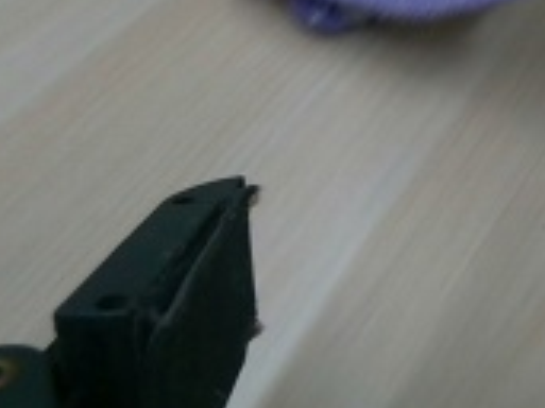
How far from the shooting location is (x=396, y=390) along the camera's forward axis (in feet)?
0.412

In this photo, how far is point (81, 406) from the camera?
0.230 feet

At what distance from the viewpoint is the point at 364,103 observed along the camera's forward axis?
16.4 centimetres

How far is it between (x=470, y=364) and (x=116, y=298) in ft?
0.258

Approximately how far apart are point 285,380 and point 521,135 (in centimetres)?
8.0

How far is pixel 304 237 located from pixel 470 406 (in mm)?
47

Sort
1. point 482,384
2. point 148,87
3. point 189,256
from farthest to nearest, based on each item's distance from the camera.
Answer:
point 148,87, point 482,384, point 189,256

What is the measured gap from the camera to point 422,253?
141mm

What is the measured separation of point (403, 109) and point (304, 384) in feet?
0.229

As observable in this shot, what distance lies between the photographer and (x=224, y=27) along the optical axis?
17.9 cm

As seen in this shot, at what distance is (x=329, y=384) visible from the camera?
5.00 inches

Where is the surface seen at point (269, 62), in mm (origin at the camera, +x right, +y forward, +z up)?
(0, 172, 35)

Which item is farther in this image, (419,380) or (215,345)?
(419,380)

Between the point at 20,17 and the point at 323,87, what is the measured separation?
0.247 ft

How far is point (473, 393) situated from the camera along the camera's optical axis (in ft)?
0.408

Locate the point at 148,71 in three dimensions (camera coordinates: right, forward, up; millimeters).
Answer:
(-28, 171, 31)

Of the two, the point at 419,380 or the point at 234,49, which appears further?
the point at 234,49

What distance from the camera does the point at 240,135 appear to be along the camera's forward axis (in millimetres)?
160

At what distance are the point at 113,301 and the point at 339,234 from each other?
0.078 metres

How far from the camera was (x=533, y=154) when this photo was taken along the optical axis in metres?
0.154

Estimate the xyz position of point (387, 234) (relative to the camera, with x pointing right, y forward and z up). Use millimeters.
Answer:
(24, 144, -6)

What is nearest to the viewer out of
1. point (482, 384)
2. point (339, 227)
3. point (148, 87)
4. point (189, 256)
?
point (189, 256)

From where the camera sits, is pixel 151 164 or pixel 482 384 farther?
pixel 151 164
